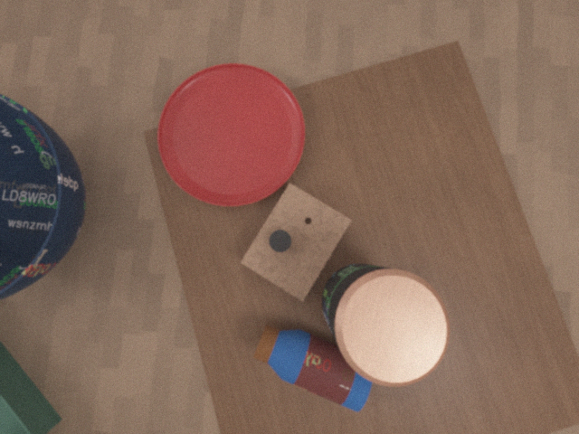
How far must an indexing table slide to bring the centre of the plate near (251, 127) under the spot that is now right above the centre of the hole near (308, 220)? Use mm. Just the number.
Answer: 118
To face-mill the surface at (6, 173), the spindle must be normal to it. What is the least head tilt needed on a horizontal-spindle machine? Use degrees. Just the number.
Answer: 48
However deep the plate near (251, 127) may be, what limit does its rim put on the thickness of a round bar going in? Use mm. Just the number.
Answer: 145
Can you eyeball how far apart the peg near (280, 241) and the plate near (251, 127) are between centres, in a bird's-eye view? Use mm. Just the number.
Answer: 120
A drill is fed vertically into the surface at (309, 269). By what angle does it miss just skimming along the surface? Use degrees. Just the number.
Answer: 90
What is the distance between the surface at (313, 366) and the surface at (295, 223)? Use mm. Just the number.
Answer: 122
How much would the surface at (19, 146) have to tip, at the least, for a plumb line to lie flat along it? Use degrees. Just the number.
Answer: 41
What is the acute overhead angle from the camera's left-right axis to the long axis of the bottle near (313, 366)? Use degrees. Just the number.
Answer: 22
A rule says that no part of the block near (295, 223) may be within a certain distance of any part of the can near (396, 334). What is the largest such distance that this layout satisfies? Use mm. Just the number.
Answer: 12
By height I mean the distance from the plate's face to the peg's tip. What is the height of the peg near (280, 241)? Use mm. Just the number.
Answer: 10
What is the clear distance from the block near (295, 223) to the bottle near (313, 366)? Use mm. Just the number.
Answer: 25
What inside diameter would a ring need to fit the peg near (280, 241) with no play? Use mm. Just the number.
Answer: 20
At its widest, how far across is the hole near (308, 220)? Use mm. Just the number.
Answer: 7
